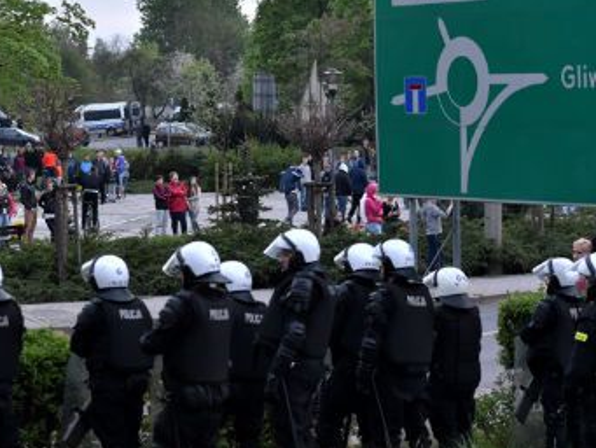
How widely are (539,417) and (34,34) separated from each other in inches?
1370

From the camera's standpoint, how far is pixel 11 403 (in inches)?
488

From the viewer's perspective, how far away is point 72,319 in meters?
27.2

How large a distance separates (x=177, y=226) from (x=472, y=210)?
19.3 ft

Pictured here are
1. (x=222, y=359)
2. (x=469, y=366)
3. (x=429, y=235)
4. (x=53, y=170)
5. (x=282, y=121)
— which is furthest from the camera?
(x=282, y=121)

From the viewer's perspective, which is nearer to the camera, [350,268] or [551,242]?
[350,268]

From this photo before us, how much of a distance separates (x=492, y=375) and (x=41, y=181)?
845 inches

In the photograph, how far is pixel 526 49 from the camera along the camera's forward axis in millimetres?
14488

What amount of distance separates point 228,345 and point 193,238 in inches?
776

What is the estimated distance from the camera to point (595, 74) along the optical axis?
1390 centimetres

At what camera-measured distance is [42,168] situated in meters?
43.8

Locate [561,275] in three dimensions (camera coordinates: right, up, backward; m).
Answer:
(1.89, -0.37, -13.86)

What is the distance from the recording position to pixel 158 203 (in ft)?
125

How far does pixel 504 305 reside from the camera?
646 inches

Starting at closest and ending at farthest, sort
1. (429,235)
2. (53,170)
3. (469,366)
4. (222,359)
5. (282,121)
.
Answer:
(222,359) < (469,366) < (429,235) < (53,170) < (282,121)

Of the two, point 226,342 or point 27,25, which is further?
point 27,25

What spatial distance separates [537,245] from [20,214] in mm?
11668

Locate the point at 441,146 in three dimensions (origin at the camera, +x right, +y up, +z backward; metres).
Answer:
(1.14, 0.62, -15.44)

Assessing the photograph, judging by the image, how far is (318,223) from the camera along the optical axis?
33.5 metres

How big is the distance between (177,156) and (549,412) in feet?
151

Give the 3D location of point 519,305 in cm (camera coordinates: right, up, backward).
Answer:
(186, -68, -1620)

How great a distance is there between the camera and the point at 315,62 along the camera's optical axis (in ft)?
218

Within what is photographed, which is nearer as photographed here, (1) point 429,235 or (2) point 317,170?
(1) point 429,235
